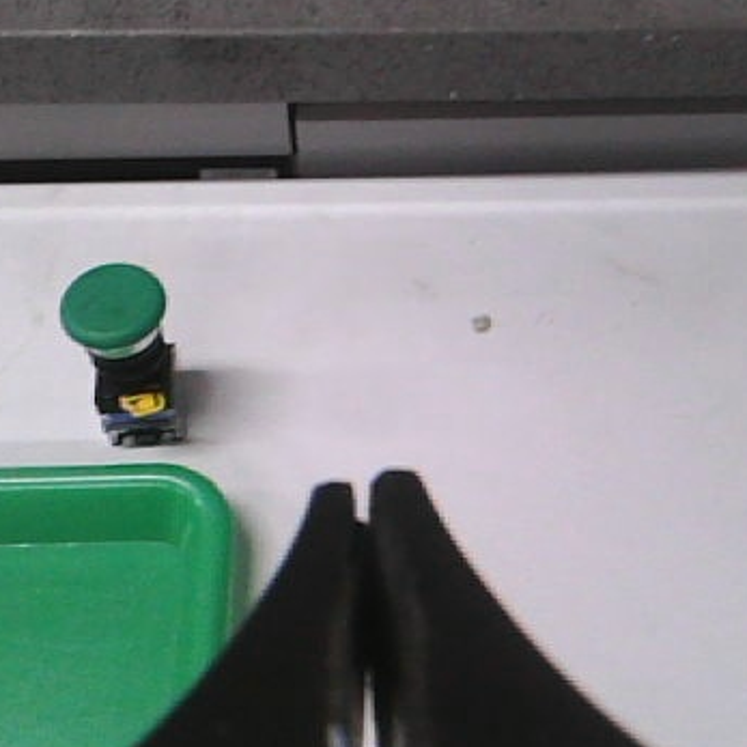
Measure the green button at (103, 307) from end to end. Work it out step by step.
True size ~ 3.7 cm
Edges: (61, 307), (164, 307)
Size in pixels = 164 - 61 = 103 px
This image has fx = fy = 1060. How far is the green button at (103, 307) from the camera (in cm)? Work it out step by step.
Distance from the camera = focal length * true size / size in pixels = 1060 * 3.7 / 103 = 38.1 cm
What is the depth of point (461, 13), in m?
0.46
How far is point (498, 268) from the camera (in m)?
0.49
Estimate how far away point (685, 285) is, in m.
0.49
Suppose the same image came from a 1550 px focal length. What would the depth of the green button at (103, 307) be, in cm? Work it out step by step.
Distance from the camera = focal length * true size / size in pixels = 1550 * 3.7 / 103 = 55.7 cm
